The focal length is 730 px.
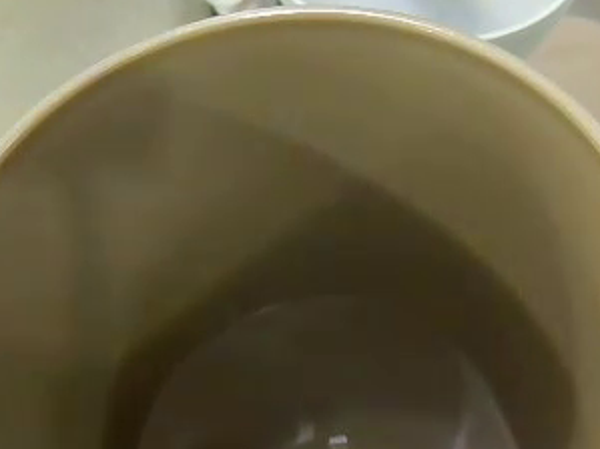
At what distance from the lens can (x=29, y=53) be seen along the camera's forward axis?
2.148 m

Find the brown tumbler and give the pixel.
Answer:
(289,363)

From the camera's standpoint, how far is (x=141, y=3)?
215.5 centimetres

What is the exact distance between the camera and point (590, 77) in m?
0.563

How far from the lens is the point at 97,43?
6.870ft

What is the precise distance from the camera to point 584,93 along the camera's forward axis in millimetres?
556

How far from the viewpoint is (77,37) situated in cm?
213.4

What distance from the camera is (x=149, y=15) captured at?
83.11 inches
